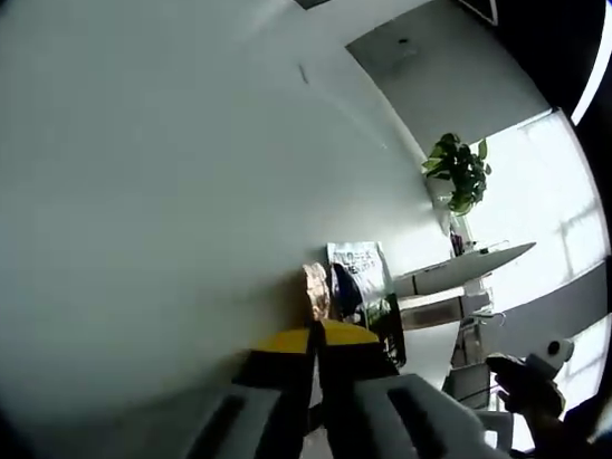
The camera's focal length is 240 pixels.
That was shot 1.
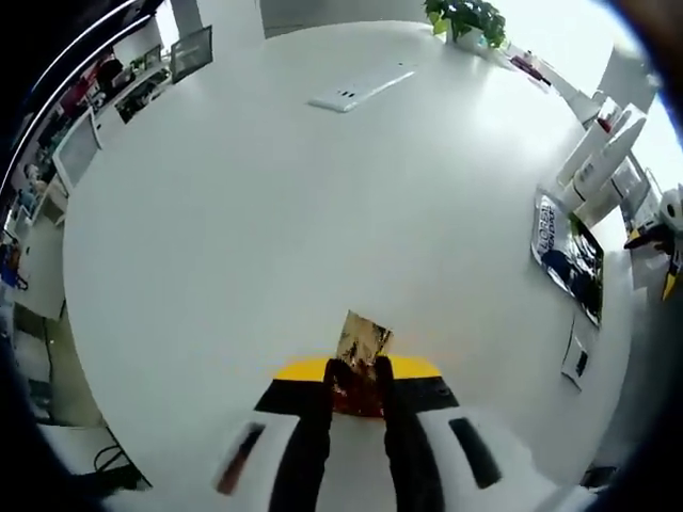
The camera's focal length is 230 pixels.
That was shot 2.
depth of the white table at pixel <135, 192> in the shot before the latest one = 9 cm
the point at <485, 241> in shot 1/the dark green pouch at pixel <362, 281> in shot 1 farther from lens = the point at <485, 241> in shot 1
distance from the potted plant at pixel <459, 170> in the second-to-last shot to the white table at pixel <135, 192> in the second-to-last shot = 106 cm
